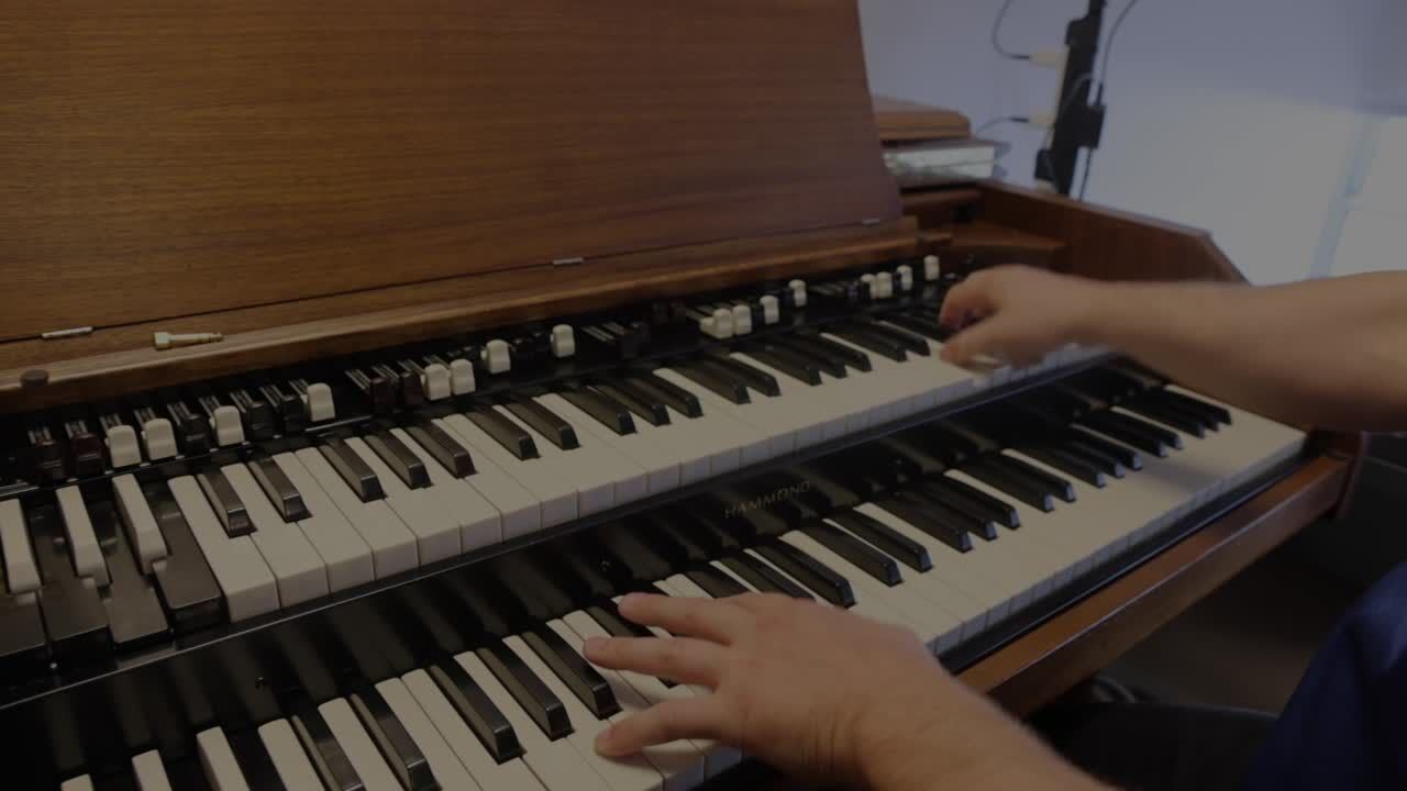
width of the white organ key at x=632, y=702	23 millimeters
